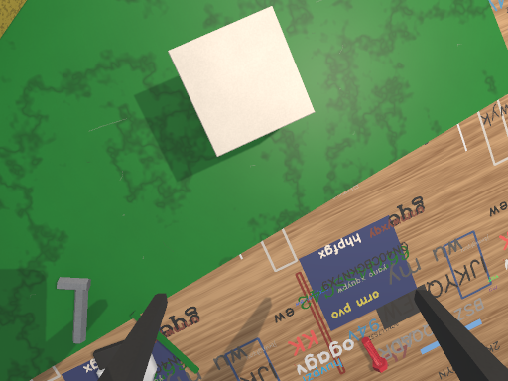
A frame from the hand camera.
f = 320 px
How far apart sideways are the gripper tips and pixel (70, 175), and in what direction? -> 12.2cm to the left
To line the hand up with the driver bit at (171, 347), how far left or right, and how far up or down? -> 6.7cm to the left; 9.3cm down
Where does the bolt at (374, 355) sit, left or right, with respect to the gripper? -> Right
